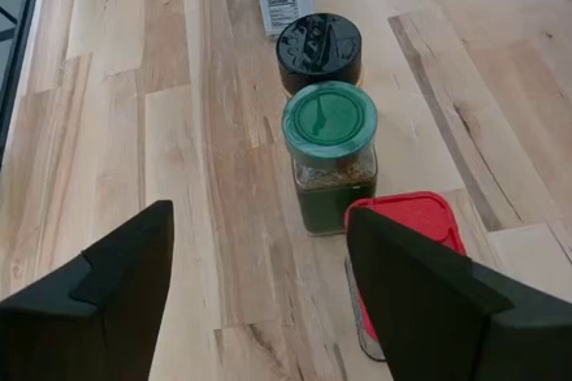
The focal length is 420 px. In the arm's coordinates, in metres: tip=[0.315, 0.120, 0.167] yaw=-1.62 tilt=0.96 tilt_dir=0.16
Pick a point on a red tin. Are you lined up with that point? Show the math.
Red tin: at (423, 213)
Going straight down, the gripper lands at: (323, 334)
Error right in the picture: about 0.056 m
Error up in the picture: about 0.036 m
Picture right, in the arm's axes = (cos(yaw), sin(yaw)) = (cos(-1.62), sin(-1.62)) = (-0.049, -0.999)
Picture up, in the arm's axes = (-sin(yaw), cos(yaw)) = (0.999, -0.049)
Move = error right * picture right + error up * picture up = 0.056 * (-0.049, -0.999) + 0.036 * (0.999, -0.049) = (0.033, -0.058) m
New position = tip + move = (0.315, 0.120) + (0.033, -0.058) = (0.348, 0.062) m
Length of the move = sqrt(0.033^2 + (-0.058)^2) = 0.067 m
Lined up (within 0.02 m)? 0.067 >= 0.02, so no
